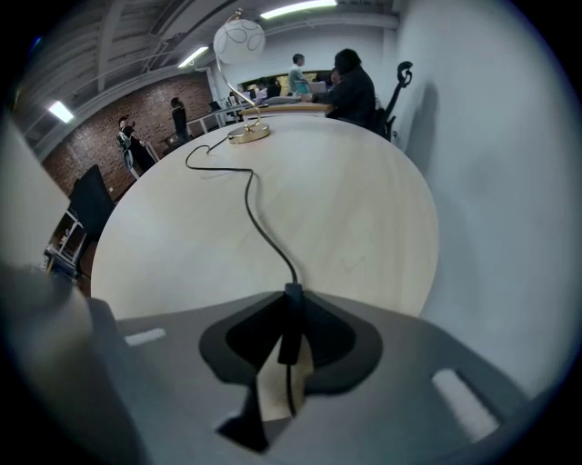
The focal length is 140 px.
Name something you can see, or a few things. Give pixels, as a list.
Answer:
- cord switch [292, 328]

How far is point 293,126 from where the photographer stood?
0.452 metres

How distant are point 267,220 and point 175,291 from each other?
151 millimetres

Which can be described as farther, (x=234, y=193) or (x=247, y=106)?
(x=247, y=106)

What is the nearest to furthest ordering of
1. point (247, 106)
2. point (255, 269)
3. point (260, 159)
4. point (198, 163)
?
point (255, 269) → point (260, 159) → point (198, 163) → point (247, 106)

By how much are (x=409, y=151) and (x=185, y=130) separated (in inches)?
121.56

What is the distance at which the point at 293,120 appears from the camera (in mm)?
526

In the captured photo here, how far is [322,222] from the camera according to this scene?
17.3cm

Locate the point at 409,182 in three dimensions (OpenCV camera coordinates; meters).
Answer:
(0.224, -0.091, 0.212)

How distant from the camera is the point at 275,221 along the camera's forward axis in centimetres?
18.0

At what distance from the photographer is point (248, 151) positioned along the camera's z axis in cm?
33.6

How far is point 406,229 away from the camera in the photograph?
154 mm

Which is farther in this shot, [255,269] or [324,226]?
[324,226]

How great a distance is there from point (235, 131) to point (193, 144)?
11.08 inches

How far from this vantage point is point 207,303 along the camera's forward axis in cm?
12.1

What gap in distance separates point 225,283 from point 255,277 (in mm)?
35

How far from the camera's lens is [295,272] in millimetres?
134

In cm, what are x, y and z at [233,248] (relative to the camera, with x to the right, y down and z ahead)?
(-7.4, 2.4, 16.0)
